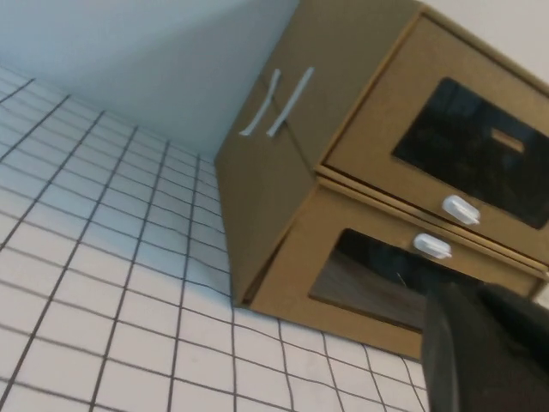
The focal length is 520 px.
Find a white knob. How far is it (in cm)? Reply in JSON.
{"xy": [455, 205], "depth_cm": 45.3}
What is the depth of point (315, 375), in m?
0.45
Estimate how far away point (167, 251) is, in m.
0.50
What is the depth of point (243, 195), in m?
0.58
